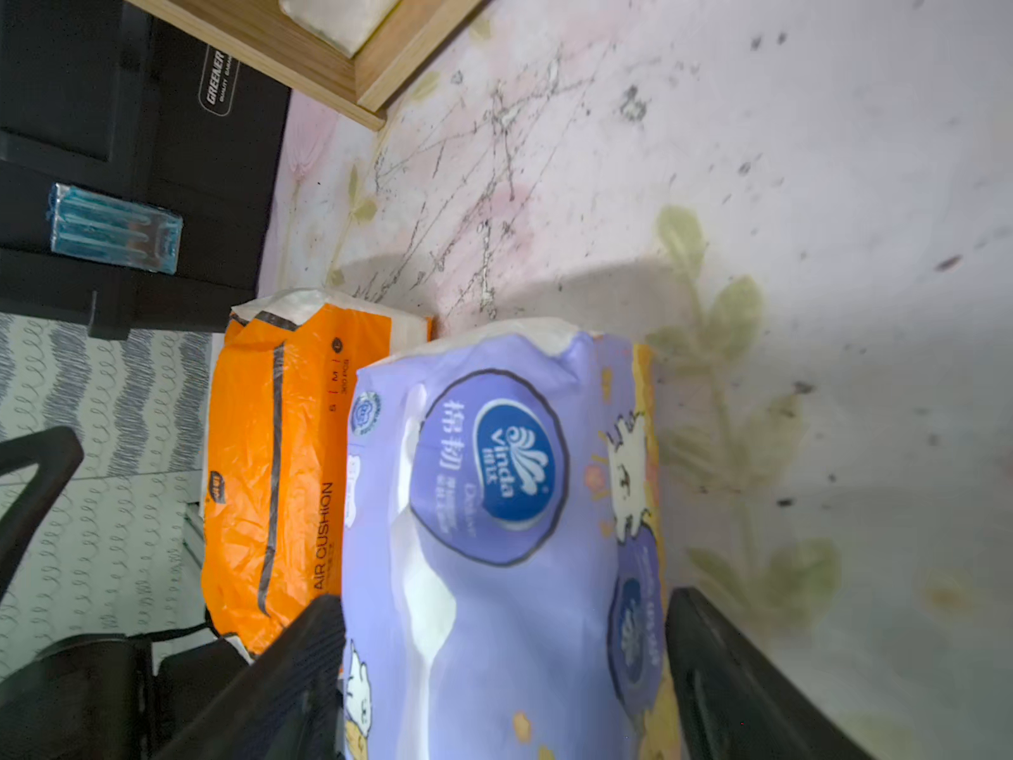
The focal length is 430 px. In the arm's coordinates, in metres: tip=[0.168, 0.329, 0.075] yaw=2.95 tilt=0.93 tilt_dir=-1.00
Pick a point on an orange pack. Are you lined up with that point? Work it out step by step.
Orange pack: pixel (302, 339)
Spot straight below the gripper: (503, 614)
Offset right in the picture ≈ -0.109 m
Offset up in the picture ≈ 0.074 m
Picture right, in the arm's axes = (cos(yaw), sin(yaw)) = (cos(2.95), sin(2.95)) = (-0.982, 0.190)
Picture up, in the arm's axes = (-sin(yaw), cos(yaw)) = (-0.190, -0.982)
Move = offset right × picture right + offset up × picture up = -0.109 × (-0.982, 0.190) + 0.074 × (-0.190, -0.982) = (0.093, -0.093) m
Target = tip + move = (0.168, 0.329) + (0.093, -0.093) = (0.261, 0.236) m
Distance to move = √(0.093² + (-0.093)²) = 0.132 m
Lined up (within 0.02 m)? 0.132 ≥ 0.02, so no
